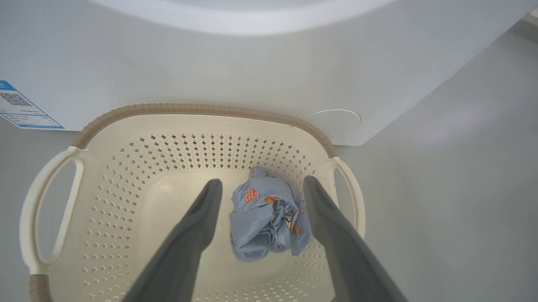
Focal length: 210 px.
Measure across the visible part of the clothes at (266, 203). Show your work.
Physical size ≈ 10.4 cm
Edges: (261, 167), (273, 252)
Size in the image = sqrt((273 - 261)^2 + (252 - 167)^2) = 86 px
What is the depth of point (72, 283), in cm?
16.6
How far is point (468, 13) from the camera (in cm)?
15.8
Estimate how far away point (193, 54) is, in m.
0.177
